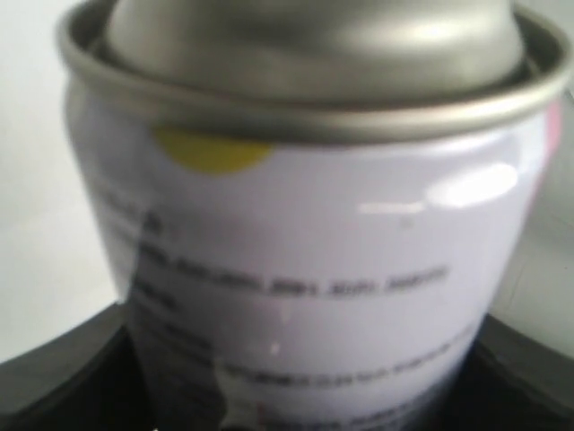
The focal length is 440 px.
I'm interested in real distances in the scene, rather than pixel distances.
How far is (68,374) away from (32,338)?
0.160 meters

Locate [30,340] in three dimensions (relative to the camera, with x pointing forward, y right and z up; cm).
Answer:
(20.4, -11.7, -6.5)

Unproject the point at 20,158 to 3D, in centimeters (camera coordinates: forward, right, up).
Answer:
(20.6, -12.3, 1.8)

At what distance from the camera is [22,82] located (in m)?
0.209

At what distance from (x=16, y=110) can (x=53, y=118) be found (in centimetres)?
1.6

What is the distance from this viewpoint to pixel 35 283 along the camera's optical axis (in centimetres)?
20.7

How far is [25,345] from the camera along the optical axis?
0.663 feet

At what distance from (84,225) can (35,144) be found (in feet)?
0.149

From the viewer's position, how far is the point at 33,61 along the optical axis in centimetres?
21.4

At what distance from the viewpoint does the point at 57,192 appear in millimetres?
217

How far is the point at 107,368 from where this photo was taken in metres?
0.078

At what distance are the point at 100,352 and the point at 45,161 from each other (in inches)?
6.51

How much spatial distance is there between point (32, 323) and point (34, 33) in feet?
0.450

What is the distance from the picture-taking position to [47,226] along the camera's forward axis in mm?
213

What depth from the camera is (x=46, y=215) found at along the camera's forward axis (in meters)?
0.213

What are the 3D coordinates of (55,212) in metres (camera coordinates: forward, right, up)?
(0.215, -0.112, -0.007)

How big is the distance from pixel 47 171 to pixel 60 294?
60 mm

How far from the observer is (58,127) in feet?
0.722
